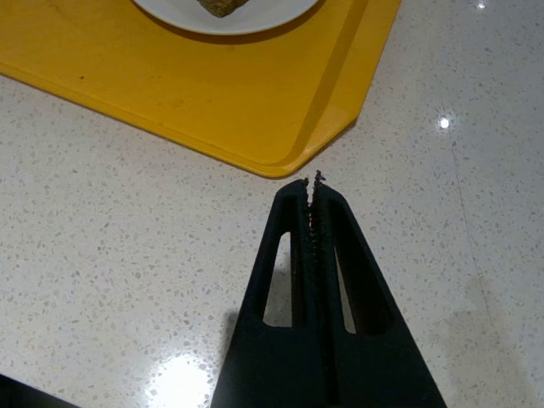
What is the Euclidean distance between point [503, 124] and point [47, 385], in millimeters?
394
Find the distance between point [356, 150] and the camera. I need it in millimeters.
349
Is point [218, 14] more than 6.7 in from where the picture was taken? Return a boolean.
True
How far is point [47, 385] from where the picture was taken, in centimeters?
28.6
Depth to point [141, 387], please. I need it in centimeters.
29.0
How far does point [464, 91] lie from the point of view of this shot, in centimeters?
36.9
